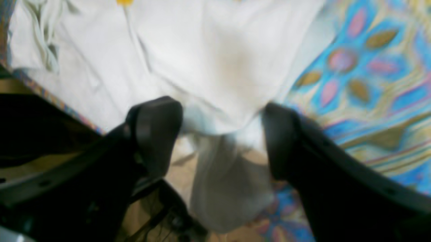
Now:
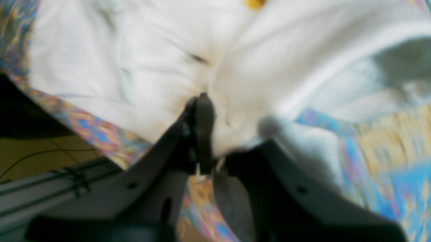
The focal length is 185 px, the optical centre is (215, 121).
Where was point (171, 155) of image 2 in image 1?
on the gripper
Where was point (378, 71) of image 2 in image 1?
out of view
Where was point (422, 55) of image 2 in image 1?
out of view
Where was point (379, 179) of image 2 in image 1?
out of view
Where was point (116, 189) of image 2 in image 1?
on the gripper
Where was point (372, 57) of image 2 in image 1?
out of view
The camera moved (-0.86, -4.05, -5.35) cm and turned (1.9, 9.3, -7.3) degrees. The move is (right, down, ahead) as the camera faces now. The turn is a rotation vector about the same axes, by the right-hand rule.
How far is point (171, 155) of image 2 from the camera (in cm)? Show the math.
Same point in image 1: it moves with the camera, so can't triangulate
Estimated depth: about 7.6 cm
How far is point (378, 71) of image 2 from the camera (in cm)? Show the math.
Same point in image 1: out of view, so can't triangulate
Estimated depth: about 13.3 cm
